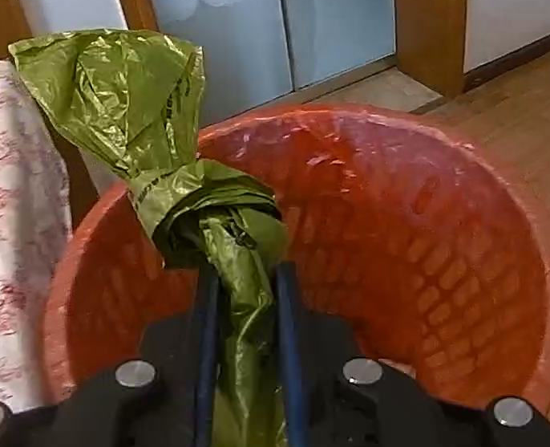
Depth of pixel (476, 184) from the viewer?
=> Around 28.8 centimeters
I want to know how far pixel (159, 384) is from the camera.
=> Around 7.9 centimeters
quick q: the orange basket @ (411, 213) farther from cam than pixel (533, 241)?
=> Yes
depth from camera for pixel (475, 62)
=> Around 160.3 centimeters
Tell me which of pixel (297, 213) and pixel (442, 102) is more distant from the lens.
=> Pixel (442, 102)
